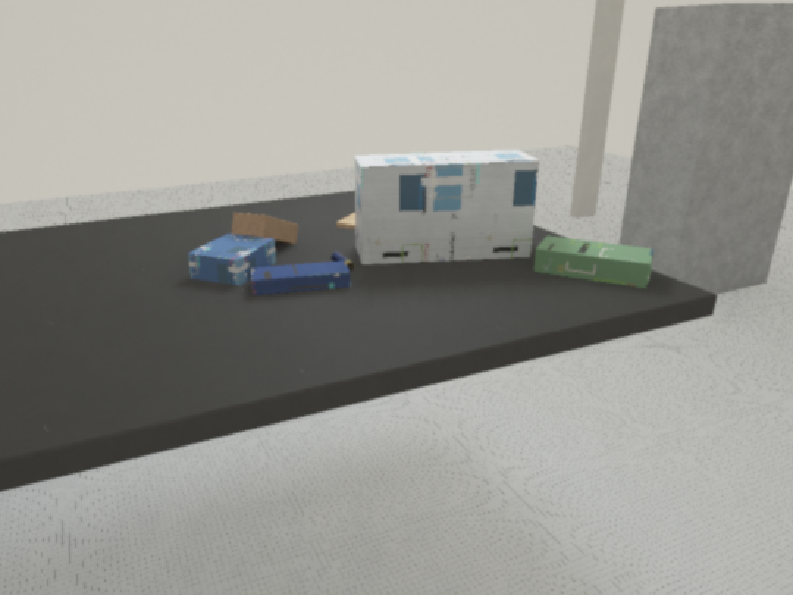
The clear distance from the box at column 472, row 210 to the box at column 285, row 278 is 4.8 cm.
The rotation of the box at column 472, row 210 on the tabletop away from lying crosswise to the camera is 9°.
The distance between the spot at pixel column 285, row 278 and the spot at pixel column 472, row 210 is 28.4 cm.
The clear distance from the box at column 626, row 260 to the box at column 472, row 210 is 1.9 cm.
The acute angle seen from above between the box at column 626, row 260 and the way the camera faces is 65°.
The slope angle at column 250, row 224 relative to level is 68°.
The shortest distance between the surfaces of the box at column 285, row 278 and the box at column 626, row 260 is 25.5 cm.
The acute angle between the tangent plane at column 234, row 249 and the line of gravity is 90°.
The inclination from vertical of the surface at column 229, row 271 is 0°.
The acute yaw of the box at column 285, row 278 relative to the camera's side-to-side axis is 15°.
